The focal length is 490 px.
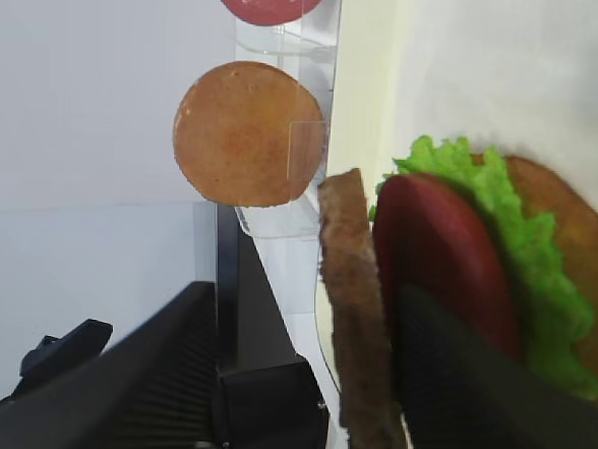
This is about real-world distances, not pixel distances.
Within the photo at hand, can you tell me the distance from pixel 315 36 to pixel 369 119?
0.111 meters

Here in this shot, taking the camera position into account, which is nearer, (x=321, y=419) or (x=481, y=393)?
(x=481, y=393)

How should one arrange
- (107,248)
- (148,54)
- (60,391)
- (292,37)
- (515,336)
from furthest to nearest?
1. (107,248)
2. (148,54)
3. (292,37)
4. (515,336)
5. (60,391)

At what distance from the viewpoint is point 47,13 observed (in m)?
0.657

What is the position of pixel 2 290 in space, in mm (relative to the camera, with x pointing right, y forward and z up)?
(-573, 991, -127)

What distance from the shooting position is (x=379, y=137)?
252 millimetres

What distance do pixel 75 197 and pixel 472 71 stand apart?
0.704m

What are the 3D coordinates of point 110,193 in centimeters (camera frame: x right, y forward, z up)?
(-28.9, 77.1, 4.7)

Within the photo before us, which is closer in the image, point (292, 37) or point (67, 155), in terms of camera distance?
point (292, 37)

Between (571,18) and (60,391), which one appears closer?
(60,391)

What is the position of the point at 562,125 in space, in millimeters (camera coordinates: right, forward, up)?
(73, 136, 27)

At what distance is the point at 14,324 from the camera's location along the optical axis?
102.1 cm

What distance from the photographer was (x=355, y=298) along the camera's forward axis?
110 millimetres

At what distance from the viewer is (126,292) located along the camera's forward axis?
1064 millimetres

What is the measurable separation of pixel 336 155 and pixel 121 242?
2.791 ft

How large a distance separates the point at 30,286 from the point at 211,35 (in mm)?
627

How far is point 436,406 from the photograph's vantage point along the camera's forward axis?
0.090 m

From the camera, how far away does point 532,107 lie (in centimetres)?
14.7

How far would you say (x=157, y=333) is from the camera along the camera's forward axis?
0.092 meters

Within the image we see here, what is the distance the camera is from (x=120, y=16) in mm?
684

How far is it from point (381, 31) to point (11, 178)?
0.663m

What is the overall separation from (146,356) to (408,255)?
10.4cm

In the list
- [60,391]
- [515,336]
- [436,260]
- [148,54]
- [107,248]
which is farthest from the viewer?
[107,248]
